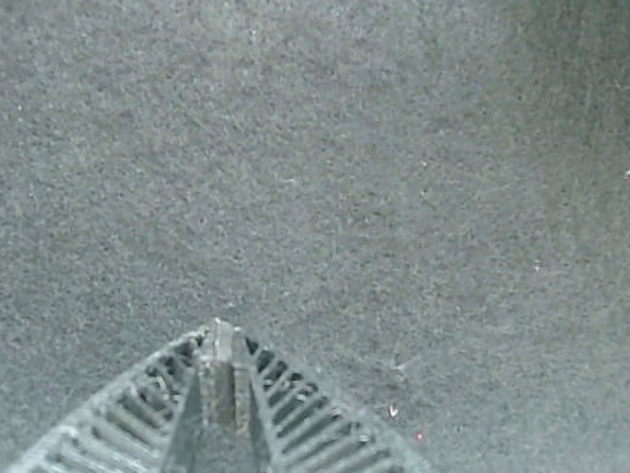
> Checking: how far is pixel column 349, row 183 from my camera right now? Tell me briefly.
Approximately 15.3 cm.
> Need depth of pixel column 400, row 147 from the camera. Answer in a sentence.
Pixel column 400, row 147 sits about 15.5 cm away.
> Report the depth value at pixel column 545, row 95. Answer in a sentence.
It's about 15.9 cm away.
> Could you tell me how far apart pixel column 215, row 75 and pixel column 400, row 147 really are? Tell me briefly.
4.7 cm or so.
> How much distance lies between pixel column 545, row 95 and pixel column 183, row 287, point to point? Tell me briefly.
Straight line: 9.5 cm.
> what's the real distance pixel column 349, row 183 to pixel column 538, row 268
Answer in a sentence.
I get 4.6 cm.
> What depth does the camera see pixel column 183, row 287 at? Tell me briefly.
Somewhere near 14.7 cm.
> Could you estimate how far pixel column 215, row 75 is from the camera? Tell me briefly.
15.5 cm.
